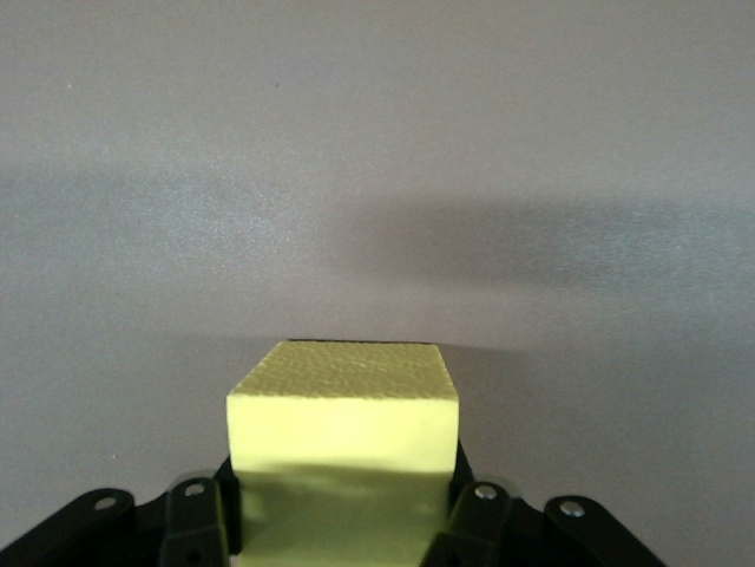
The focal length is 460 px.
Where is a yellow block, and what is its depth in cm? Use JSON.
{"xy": [345, 428], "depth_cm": 12.0}
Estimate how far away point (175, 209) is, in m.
0.17
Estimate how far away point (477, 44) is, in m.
0.16
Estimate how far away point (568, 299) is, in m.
0.17
